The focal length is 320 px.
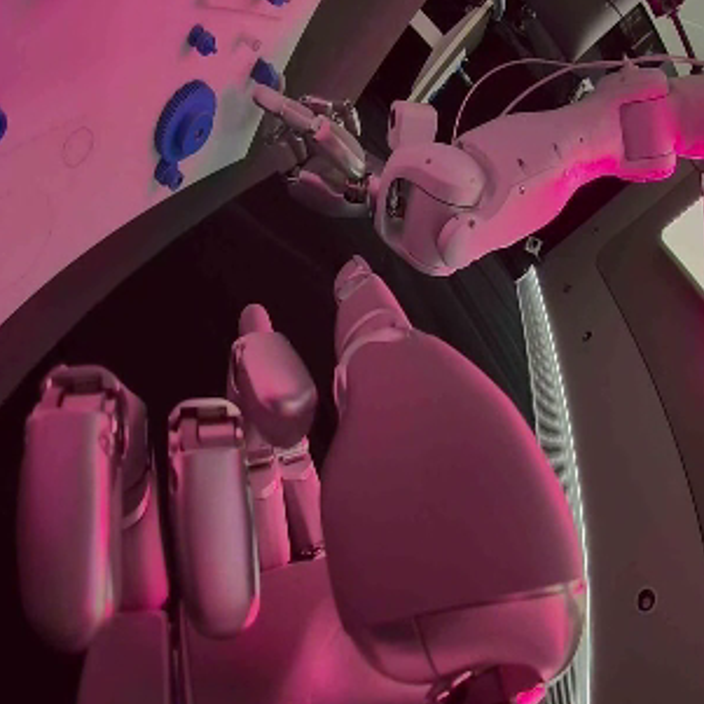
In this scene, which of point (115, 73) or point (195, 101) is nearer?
point (115, 73)

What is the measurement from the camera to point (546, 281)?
8.022 feet

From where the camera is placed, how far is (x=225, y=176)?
1.321 feet

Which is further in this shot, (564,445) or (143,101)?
(564,445)

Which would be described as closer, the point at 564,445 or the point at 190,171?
the point at 190,171

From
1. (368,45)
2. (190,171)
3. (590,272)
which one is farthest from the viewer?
(590,272)

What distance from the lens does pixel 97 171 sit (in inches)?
6.69

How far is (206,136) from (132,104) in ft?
0.289

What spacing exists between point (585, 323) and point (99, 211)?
2.453 metres

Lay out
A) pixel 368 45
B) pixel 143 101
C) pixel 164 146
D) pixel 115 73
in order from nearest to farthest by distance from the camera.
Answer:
pixel 115 73 → pixel 143 101 → pixel 164 146 → pixel 368 45

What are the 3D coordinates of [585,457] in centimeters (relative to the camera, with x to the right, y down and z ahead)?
(125.4, 43.0, 138.3)

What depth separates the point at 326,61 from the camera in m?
0.397

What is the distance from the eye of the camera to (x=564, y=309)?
82.39 inches

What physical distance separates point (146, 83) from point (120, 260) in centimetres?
18.8

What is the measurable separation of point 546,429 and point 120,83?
6.860 feet

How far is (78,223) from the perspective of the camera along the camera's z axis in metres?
0.181

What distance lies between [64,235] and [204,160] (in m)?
0.176

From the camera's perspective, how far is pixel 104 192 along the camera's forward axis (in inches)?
7.52

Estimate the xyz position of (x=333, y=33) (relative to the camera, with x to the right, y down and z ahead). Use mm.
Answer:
(-22, -343, 346)

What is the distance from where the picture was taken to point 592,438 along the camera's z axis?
1.402 m

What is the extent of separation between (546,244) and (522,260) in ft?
0.967

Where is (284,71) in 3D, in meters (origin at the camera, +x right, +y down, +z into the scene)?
(-0.079, -0.276, 0.325)

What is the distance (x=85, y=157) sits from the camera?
15.1cm
